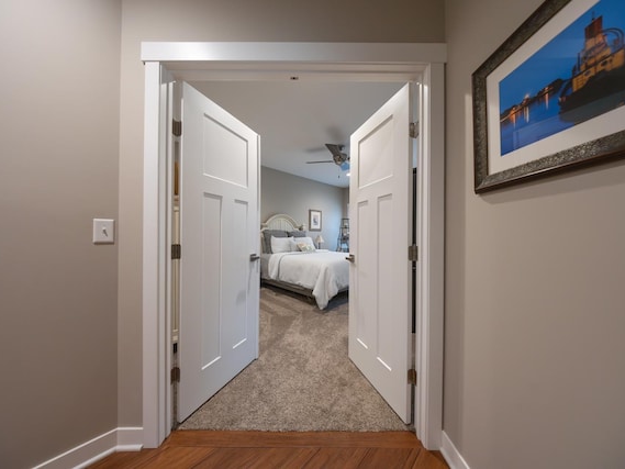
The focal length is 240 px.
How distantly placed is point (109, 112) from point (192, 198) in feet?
1.77

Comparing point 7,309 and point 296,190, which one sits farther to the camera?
point 296,190

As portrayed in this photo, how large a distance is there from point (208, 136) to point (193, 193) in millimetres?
391

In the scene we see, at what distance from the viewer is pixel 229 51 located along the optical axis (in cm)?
121

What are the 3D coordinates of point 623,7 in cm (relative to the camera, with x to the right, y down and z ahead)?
(67, -49, 52)

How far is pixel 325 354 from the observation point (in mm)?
2103

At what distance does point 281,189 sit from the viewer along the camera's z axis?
580cm

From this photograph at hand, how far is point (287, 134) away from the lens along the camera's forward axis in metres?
3.55

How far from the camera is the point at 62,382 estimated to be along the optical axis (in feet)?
3.48

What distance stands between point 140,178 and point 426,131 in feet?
4.82

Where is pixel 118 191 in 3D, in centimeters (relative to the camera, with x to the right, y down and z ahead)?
(-98, -22, 119)

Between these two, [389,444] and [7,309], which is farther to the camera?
[389,444]

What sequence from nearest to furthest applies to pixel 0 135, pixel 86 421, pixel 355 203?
pixel 0 135 < pixel 86 421 < pixel 355 203

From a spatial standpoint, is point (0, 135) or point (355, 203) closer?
point (0, 135)

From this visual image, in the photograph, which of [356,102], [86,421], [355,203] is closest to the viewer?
[86,421]

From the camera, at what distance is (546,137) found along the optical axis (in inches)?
27.5

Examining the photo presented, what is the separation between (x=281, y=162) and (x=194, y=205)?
385 centimetres

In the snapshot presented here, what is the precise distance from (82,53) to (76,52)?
2 cm

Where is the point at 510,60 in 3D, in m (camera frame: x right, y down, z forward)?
(0.67, -0.59, 0.81)

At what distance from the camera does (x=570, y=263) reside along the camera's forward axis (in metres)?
0.64

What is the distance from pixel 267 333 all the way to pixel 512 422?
210cm

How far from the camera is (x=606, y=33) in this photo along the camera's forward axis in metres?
0.55

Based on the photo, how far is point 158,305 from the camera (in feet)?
3.91
